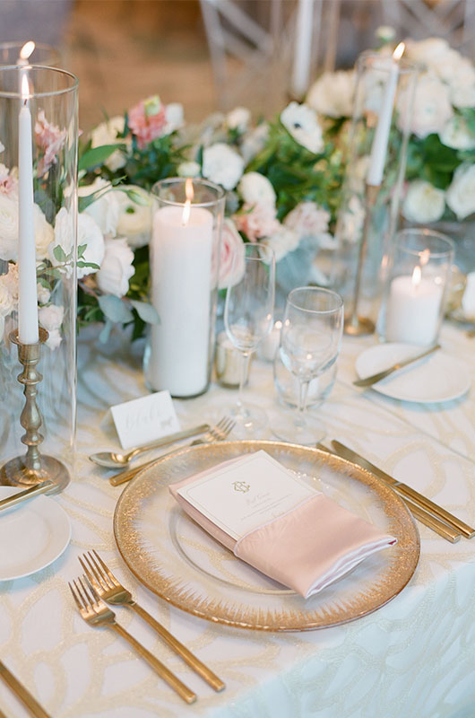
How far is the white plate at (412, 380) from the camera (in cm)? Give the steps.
Opposite edges: (354, 366), (471, 383)
Actual span parallel to the image plane ≈ 20.1 cm
Span in the image = sqrt((471 - 354)^2 + (383 - 366)^2) = 118 px
Focal length ≈ 810 px
Depth = focal length * actual span / span in the image = 810 * 20.1 / 118 = 138.0 cm
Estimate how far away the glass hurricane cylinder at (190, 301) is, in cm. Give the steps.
Opposite edges: (190, 178), (177, 398)
Actual span parallel to the image plane ≈ 33.9 cm
Span in the image = sqrt((190 - 177)^2 + (398 - 178)^2) = 220 px
Depth = focal length * actual span / span in the image = 810 * 33.9 / 220 = 124.8 cm
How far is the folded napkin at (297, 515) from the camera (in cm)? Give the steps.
Opposite edges: (171, 487), (396, 539)
Actual span parallel to the image plane ≈ 25.9 cm
Span in the image = sqrt((396 - 171)^2 + (539 - 487)^2) = 231 px
Depth = focal length * actual span / span in the image = 810 * 25.9 / 231 = 90.8 cm
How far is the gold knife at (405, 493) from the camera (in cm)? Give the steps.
Opposite edges: (325, 445), (466, 538)
Actual span parallel to the image plane ≈ 21.3 cm
Span in the image = sqrt((466 - 325)^2 + (538 - 445)^2) = 169 px
Depth = focal length * actual span / span in the image = 810 * 21.3 / 169 = 102.1 cm
